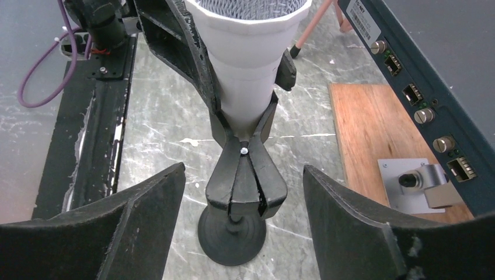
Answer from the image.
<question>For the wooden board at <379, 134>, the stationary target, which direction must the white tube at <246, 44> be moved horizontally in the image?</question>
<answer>right</answer>
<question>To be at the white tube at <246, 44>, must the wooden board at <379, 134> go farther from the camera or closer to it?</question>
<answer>closer</answer>
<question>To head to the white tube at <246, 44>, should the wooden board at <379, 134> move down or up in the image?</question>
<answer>up</answer>
